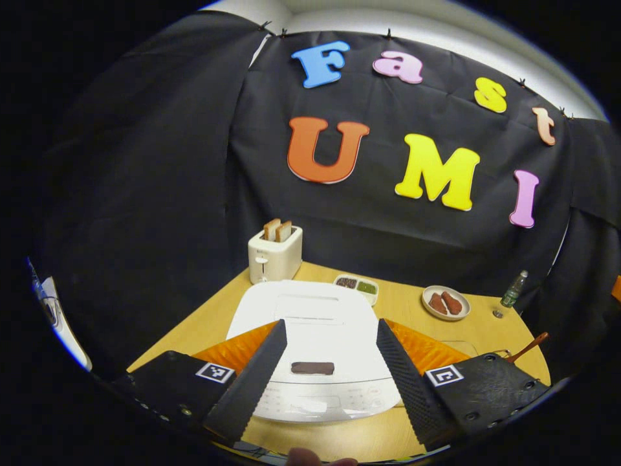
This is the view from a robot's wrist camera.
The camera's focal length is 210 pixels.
camera depth of pixel (331, 100): 26.3 inches
measured depth of pixel (312, 112): 27.6 inches
lens-to-pixel (199, 113) distance: 22.4 inches
distance pixel (199, 113) to pixel (331, 100): 20.5 inches
sensor-to-pixel (205, 315) distance: 17.1 inches
